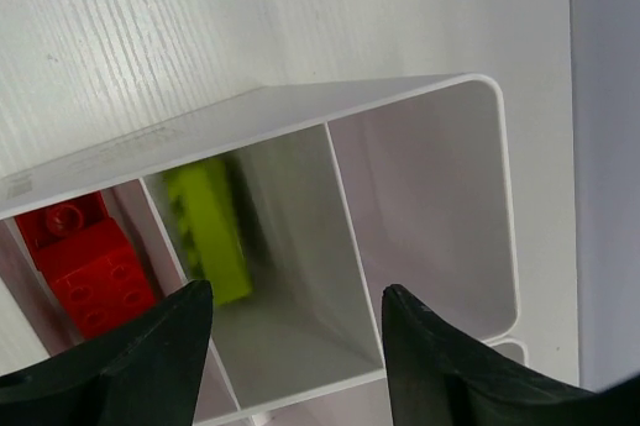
### Suppose the picture were reflected as in a mirror. Where would the gripper sit relative to the yellow lego at <199, 193>, left or right?
A) left
B) right
A

### Was the camera aimed too far right to have the yellow lego at <199, 193> centred?
A) yes
B) no
A

